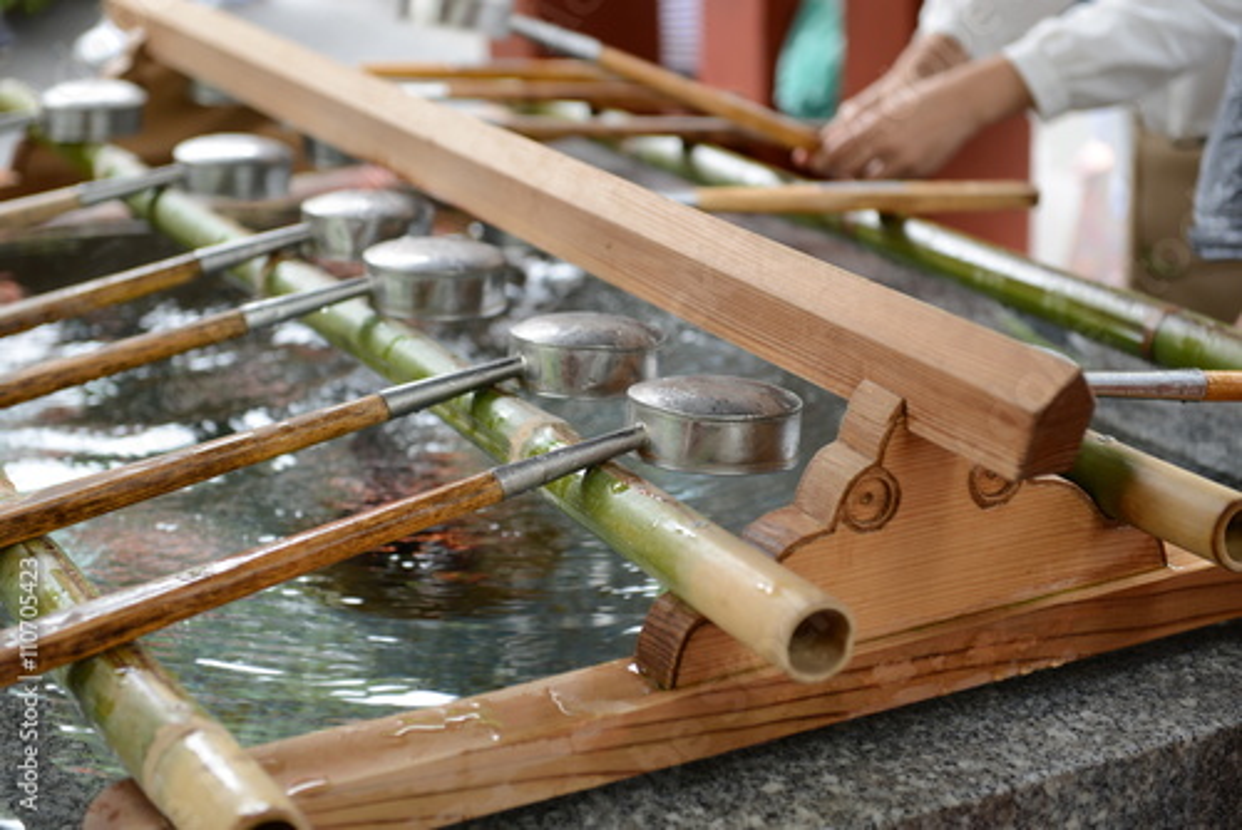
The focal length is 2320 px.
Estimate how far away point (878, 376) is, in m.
1.27
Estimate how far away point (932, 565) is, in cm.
129.0
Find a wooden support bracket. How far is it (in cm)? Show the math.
Pixel: (912, 542)
Edges: (659, 602), (1151, 538)
Size in the image = sqrt((1151 - 659)^2 + (602 - 538)^2) = 496 px
Real size ≈ 27.3 cm
Depth = focal length * real size / size in the image = 2320 * 27.3 / 496 = 127.7 cm
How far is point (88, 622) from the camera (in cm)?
118.6
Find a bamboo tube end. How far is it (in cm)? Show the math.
Pixel: (820, 644)
Edges: (796, 679), (843, 610)
Size in the image = sqrt((843 - 796)^2 + (679 - 610)^2) = 83 px
Real size ≈ 4.3 cm
Depth = focal length * real size / size in the image = 2320 * 4.3 / 83 = 120.2 cm
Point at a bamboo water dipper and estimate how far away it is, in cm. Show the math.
Pixel: (666, 83)
Edges: (507, 18), (815, 142)
Size in the image = sqrt((815 - 507)^2 + (142 - 18)^2) = 332 px
Real size ≈ 32.6 cm
Depth = focal length * real size / size in the image = 2320 * 32.6 / 332 = 227.8 cm
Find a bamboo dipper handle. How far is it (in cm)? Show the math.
Pixel: (870, 197)
Edges: (694, 200), (1037, 195)
Size in the image = sqrt((1037 - 694)^2 + (200 - 195)^2) = 343 px
Real size ≈ 28.4 cm
Depth = focal length * real size / size in the image = 2320 * 28.4 / 343 = 192.1 cm
